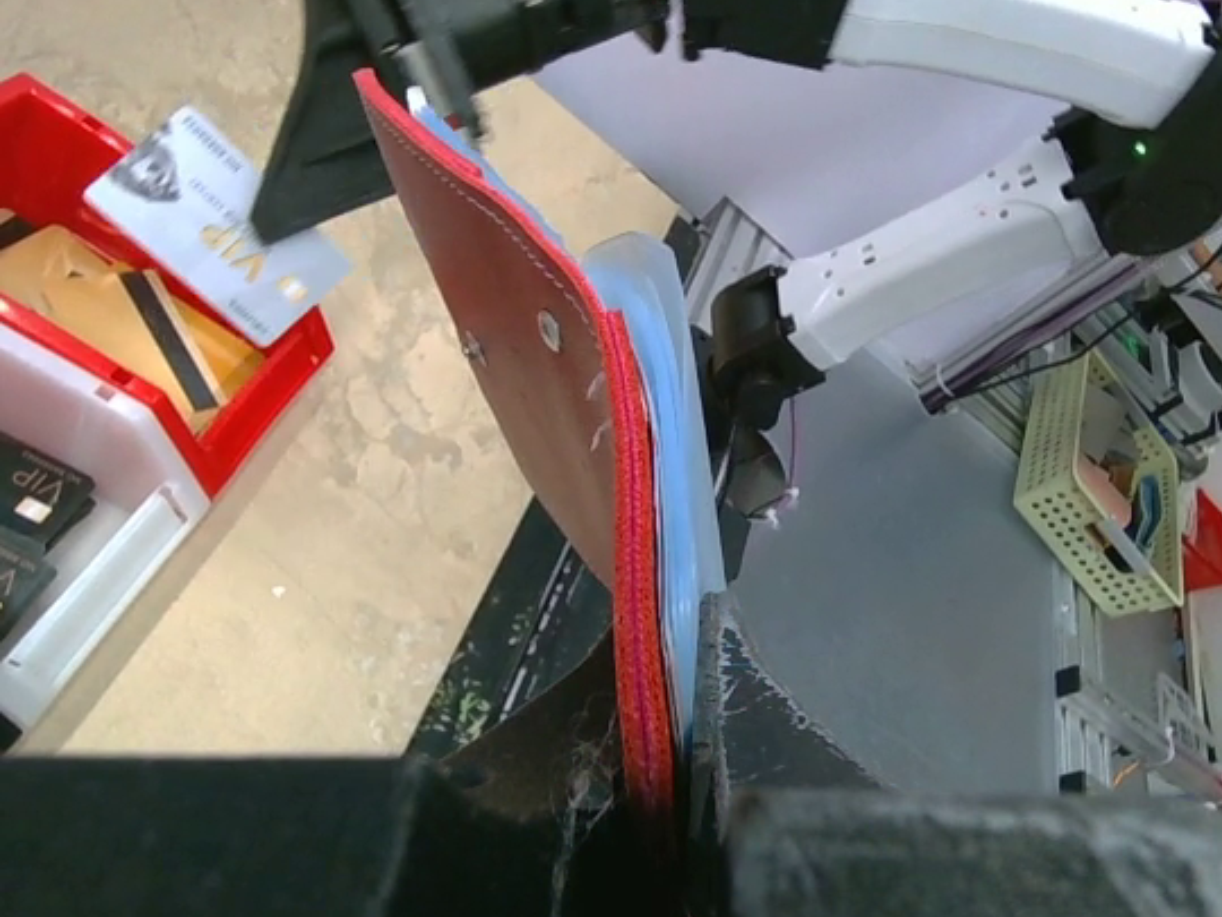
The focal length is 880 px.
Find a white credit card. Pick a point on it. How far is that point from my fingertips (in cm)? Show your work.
Where the fingertips would meet: pixel (686, 613), depth ≈ 14.8 cm
White credit card: pixel (177, 195), depth ≈ 34.3 cm
Ahead = object depth − fingertip depth = 34.3 − 14.8 = 19.5 cm
Right of the fingertips ≈ -21.1 cm
Down from the fingertips ≈ -13.1 cm
Straight-line distance = √(ahead² + right² + down²) = √(19.5² + (-21.1)² + (-13.1)²) = 31.6 cm
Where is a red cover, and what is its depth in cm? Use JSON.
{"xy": [551, 356], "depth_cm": 13.9}
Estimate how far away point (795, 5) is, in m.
0.371
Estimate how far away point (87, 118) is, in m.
0.418
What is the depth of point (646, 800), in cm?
8.6
